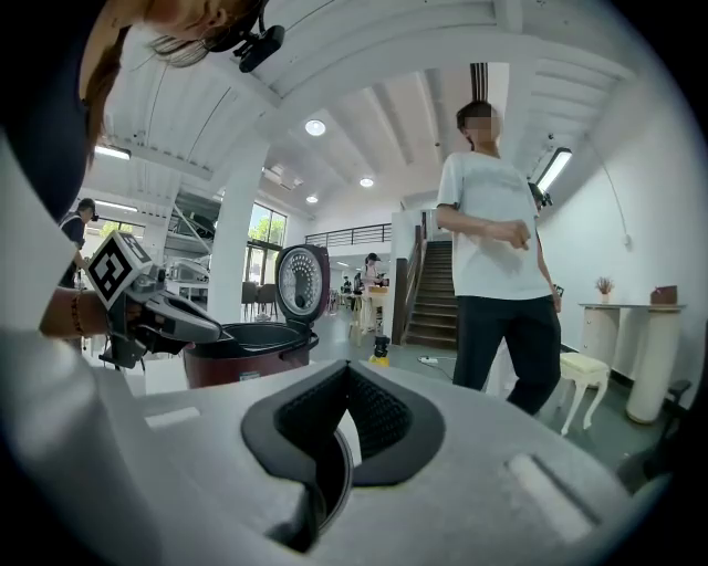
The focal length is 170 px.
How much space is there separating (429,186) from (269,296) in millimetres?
6340

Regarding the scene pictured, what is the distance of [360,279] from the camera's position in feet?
10.102

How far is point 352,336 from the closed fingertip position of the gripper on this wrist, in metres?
2.696

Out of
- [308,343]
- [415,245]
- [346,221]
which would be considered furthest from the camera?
[346,221]

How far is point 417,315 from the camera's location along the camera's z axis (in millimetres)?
2722

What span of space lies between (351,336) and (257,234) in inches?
225.08

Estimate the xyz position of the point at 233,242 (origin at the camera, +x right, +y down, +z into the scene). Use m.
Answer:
(-1.018, -0.317, 1.283)

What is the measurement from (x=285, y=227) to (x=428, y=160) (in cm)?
633.1

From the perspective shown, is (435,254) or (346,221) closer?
(435,254)

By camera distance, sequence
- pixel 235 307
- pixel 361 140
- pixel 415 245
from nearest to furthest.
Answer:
pixel 235 307 < pixel 415 245 < pixel 361 140

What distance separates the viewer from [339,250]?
7.050 m

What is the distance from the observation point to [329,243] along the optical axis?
24.210 feet

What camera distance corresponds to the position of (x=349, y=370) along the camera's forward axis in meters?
0.095

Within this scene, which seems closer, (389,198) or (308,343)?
(308,343)

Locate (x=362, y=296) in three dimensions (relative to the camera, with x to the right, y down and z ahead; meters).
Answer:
(0.198, 0.287, 2.610)

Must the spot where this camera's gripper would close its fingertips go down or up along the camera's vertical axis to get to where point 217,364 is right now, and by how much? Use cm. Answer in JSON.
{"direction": "down", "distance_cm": 11.3}

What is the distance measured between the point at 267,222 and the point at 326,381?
7.581m

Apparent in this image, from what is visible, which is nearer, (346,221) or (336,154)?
(336,154)

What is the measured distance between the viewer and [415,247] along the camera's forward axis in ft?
12.083

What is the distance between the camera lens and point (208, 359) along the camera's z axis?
24.5cm

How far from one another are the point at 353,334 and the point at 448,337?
4.826ft

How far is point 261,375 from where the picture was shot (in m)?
0.309

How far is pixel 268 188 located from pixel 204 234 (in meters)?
5.800

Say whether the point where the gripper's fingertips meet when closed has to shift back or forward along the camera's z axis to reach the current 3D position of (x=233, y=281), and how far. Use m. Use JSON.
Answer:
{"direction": "forward", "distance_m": 1.186}

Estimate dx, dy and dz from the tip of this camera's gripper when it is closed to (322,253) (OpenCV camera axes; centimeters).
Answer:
(-7.4, -12.7, 38.2)

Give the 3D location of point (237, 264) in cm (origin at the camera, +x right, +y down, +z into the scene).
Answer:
(-99.1, -12.3, 131.0)

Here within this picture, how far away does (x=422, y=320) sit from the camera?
102.60 inches
